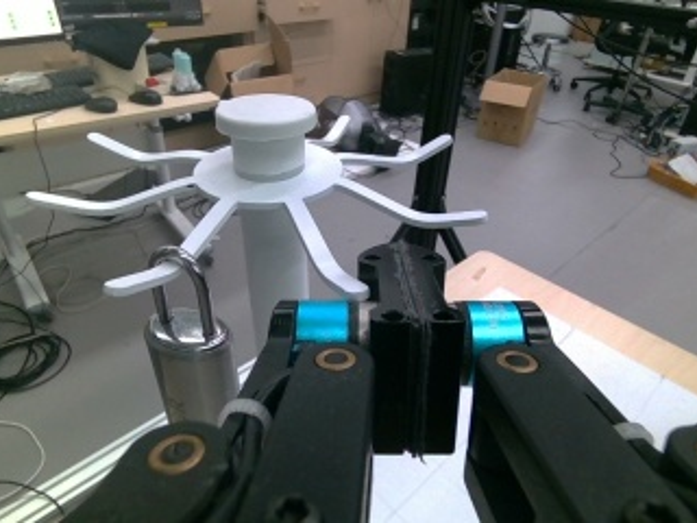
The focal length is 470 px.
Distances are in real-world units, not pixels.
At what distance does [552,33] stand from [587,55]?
1.215 ft

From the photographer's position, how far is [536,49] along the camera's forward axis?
4229 mm

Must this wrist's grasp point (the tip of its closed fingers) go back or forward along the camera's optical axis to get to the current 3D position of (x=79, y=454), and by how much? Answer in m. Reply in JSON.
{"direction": "forward", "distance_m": 1.070}

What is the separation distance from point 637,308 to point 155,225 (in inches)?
77.09

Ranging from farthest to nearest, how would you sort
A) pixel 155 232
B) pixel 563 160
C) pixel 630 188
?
pixel 563 160
pixel 630 188
pixel 155 232

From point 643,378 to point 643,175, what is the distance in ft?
8.360

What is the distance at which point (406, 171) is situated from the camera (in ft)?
8.531

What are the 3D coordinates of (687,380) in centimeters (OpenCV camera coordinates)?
(45.9, 16.1, 63.3)

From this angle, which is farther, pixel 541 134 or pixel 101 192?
pixel 541 134

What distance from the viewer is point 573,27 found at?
4257 mm

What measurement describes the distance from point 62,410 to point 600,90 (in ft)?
13.753

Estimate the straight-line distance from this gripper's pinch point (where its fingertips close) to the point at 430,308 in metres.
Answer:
0.028

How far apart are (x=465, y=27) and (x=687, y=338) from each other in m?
1.277

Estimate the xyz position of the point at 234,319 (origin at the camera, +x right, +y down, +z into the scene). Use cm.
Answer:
(-38.4, 19.4, 159.1)

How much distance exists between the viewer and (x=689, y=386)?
626mm

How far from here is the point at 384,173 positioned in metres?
2.576

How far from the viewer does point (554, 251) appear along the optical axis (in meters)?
2.022

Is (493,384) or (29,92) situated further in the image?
(29,92)

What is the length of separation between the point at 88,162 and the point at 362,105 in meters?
1.449

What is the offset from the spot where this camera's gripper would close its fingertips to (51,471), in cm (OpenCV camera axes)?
(-73.2, 50.4, 103.1)

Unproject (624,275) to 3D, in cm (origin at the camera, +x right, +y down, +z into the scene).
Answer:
(111.0, 5.7, 189.0)

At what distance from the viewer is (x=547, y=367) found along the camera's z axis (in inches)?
2.76

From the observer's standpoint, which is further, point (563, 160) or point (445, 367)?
point (563, 160)

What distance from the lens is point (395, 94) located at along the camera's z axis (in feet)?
10.548

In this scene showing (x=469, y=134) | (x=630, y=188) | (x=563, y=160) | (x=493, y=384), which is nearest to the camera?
(x=493, y=384)

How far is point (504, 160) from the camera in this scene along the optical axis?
2802mm

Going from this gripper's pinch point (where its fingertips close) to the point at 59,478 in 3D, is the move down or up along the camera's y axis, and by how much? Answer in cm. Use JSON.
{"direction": "down", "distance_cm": 51.0}
